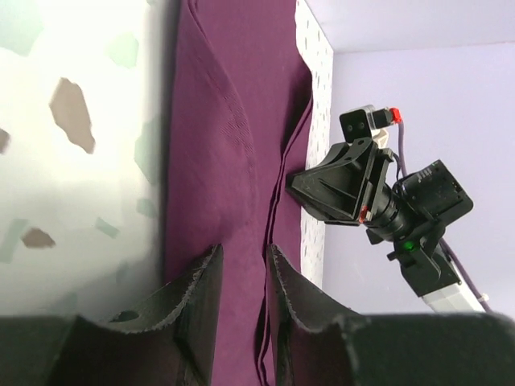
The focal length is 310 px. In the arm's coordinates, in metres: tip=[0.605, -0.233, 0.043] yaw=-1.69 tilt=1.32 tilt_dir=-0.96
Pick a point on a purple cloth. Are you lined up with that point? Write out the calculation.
Purple cloth: at (228, 168)
Spot straight below the gripper: (212, 243)
Offset right in the image ≈ 0.007 m
Offset up in the image ≈ 0.037 m
Image right, in the arm's axes = (cos(yaw), sin(yaw)) = (cos(-1.69), sin(-1.69)) = (-0.119, -0.993)
Image up, in the arm's axes = (-sin(yaw), cos(yaw)) = (0.993, -0.119)
Move = offset right × image right + offset up × image up = 0.007 × (-0.119, -0.993) + 0.037 × (0.993, -0.119) = (0.036, -0.011) m
New position = tip + move = (0.605, -0.233) + (0.036, -0.011) = (0.641, -0.244) m
Distance to move = √(0.036² + (-0.011)²) = 0.038 m
Lined up (within 0.02 m)? 0.038 ≥ 0.02, so no
